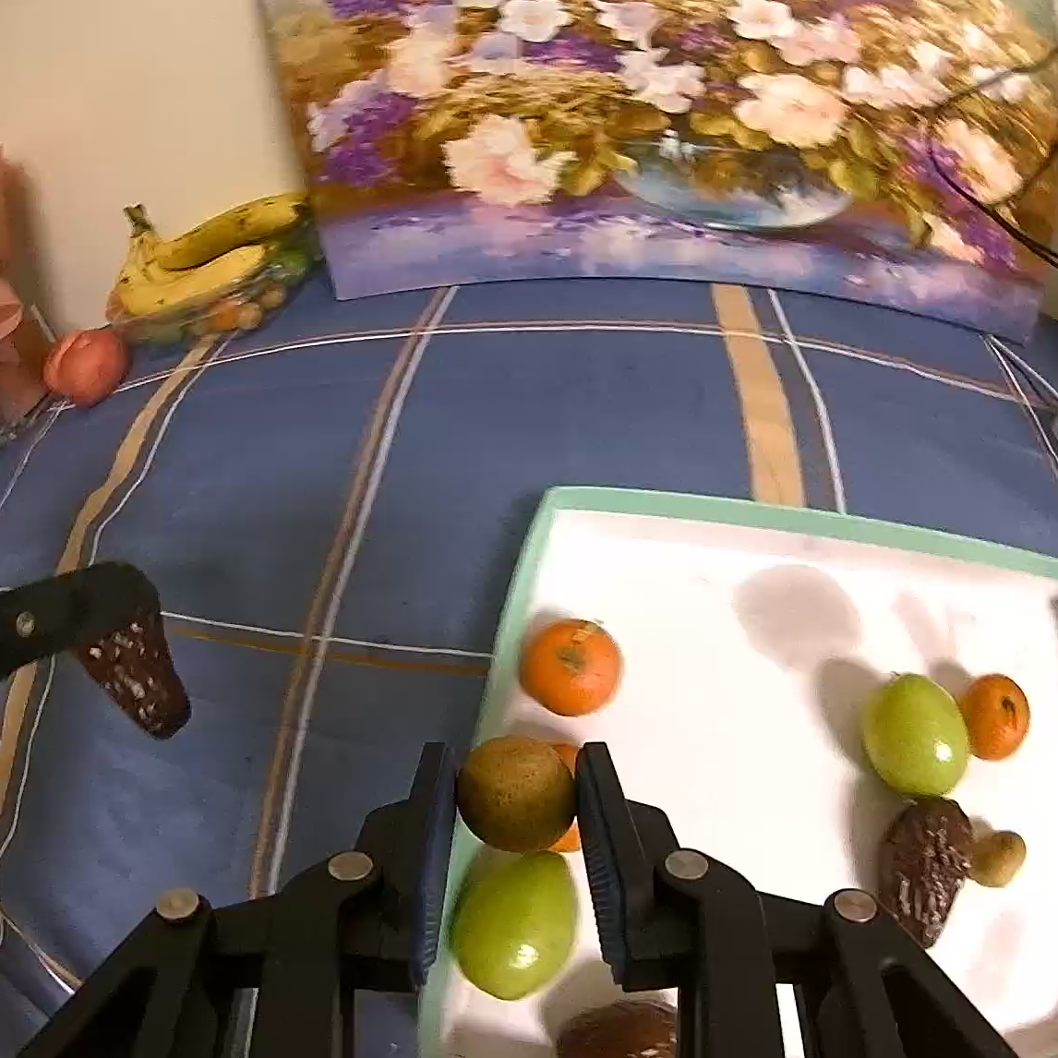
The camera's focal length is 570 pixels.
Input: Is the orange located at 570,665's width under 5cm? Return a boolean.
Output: True
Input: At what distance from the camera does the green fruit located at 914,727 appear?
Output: 15.6cm, roughly.
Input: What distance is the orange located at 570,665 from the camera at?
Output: It's 19.2cm away.
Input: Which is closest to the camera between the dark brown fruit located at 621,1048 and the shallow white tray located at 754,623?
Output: The dark brown fruit sits closer.
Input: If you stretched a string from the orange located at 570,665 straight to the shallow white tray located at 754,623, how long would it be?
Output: ~8.6cm
